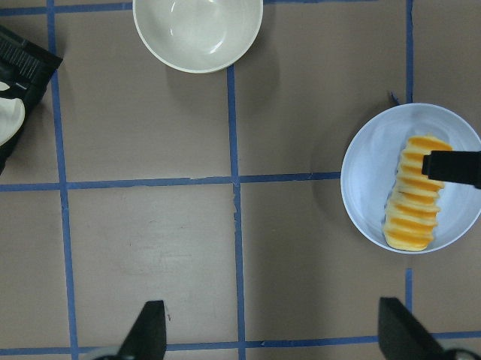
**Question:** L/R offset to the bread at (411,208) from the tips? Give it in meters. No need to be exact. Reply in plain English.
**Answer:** The left/right gap between the gripper fingers and the bread at (411,208) measures 0.20 meters right.

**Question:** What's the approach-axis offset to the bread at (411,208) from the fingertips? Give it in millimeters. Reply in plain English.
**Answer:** Looking down the gripper's axis, the fingertips are behind the bread at (411,208) by 286 millimeters.

